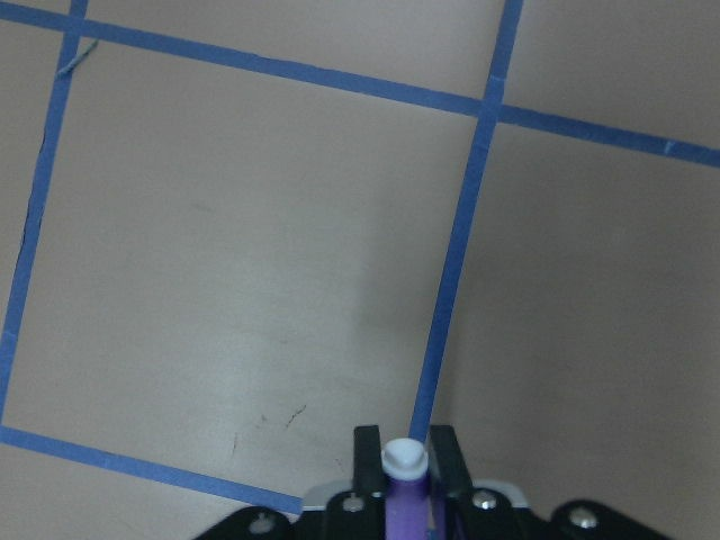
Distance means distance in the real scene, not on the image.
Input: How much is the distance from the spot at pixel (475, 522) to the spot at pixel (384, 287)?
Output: 20.0 centimetres
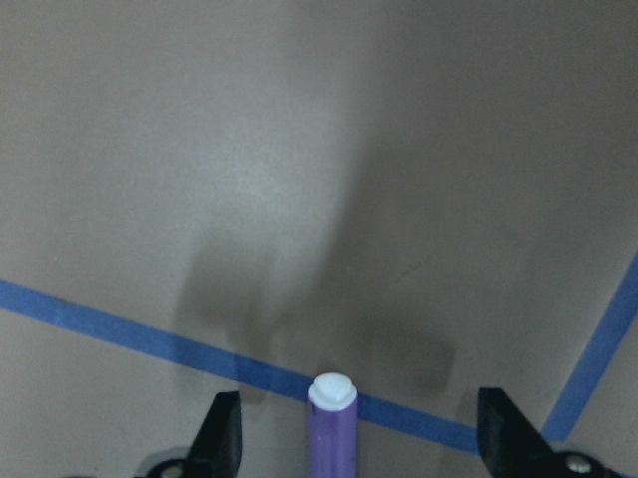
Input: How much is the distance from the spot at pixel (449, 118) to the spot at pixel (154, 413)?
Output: 15.4 centimetres
